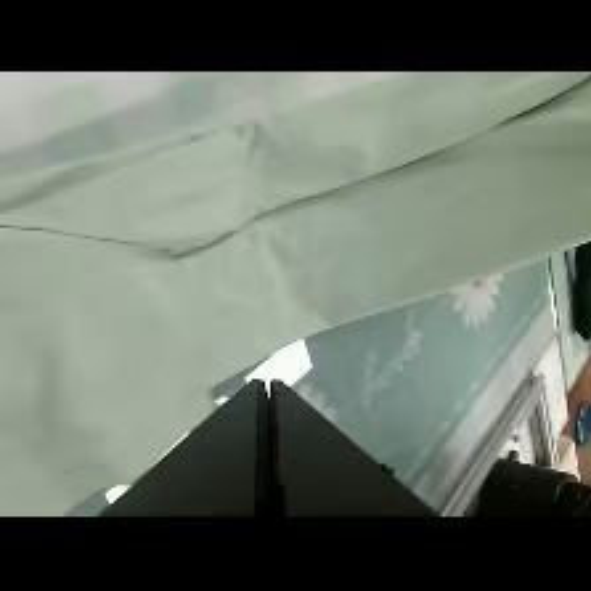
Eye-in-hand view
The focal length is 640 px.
The camera is separated from the spot at pixel (78, 181) by 30 centimetres.
The camera is separated from the spot at pixel (231, 306) by 38 centimetres.
The camera is separated from the spot at pixel (282, 306) by 41 centimetres.
